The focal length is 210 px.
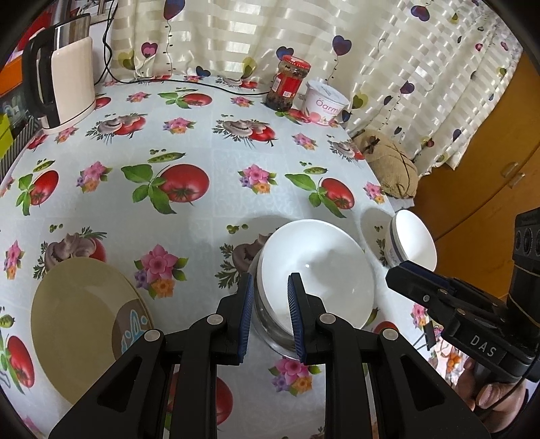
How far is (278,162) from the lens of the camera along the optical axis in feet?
1.084

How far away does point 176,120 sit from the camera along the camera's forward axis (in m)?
0.315

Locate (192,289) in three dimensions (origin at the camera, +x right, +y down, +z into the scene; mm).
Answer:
(-76, 63, 193)

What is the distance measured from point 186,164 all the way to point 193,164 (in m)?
0.010

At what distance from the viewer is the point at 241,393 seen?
153 millimetres

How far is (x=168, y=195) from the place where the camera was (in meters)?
0.237

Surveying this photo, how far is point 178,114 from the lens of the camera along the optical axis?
325mm

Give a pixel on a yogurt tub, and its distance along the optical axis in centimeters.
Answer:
[324, 101], 40.7 centimeters

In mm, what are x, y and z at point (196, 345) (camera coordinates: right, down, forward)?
(-25, 42, 61)

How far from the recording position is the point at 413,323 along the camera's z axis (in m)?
0.254

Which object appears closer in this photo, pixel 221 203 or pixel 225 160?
pixel 221 203

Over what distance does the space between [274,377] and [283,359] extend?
0.073ft

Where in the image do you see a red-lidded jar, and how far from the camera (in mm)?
(287, 84), 377 mm

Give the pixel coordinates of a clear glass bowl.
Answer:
[270, 328]

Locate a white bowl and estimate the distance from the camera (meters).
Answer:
(317, 267), 0.186 meters

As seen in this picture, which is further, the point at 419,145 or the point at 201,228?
the point at 419,145

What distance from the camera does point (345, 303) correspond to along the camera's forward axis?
0.538ft

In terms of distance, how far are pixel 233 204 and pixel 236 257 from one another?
7.1 cm

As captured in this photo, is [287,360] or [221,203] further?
[221,203]

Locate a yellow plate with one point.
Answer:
(81,321)

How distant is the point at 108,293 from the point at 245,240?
0.159m

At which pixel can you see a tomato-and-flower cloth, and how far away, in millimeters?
[209,162], 285 millimeters

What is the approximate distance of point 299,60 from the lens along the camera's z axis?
33.8 centimetres
